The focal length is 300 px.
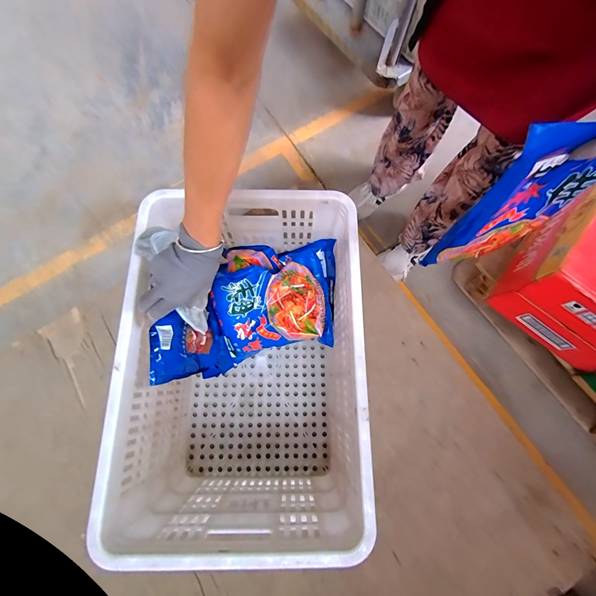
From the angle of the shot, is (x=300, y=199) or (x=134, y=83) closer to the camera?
(x=300, y=199)

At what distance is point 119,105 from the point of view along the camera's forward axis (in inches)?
44.60

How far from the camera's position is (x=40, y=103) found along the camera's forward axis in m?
1.145

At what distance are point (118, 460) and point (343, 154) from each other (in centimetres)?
103.6

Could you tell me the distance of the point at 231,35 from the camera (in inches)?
8.80

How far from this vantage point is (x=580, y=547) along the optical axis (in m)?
0.623

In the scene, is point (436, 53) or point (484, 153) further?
point (484, 153)

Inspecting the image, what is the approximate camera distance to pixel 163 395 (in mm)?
547

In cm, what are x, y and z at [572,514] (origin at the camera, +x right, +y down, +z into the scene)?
(62.5, 49.4, 67.4)

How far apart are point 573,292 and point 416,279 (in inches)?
16.01

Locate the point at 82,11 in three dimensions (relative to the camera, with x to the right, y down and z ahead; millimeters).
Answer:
(-852, -1130, 1171)

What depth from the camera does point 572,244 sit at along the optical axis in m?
0.567

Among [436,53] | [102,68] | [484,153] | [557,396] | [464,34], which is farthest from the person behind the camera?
[102,68]

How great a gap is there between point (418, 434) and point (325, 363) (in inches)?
10.28

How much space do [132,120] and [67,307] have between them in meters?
0.770

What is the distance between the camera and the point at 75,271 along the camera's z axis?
0.894m

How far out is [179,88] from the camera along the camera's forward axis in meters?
1.076

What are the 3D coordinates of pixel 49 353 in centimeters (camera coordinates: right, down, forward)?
(-59.5, 13.3, 71.0)

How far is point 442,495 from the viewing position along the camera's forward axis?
0.659 m

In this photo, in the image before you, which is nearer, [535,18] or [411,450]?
[535,18]

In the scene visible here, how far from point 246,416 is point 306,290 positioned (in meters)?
0.315

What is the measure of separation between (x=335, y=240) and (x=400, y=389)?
0.391m

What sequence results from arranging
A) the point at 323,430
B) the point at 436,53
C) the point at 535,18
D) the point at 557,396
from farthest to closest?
the point at 557,396 → the point at 323,430 → the point at 436,53 → the point at 535,18
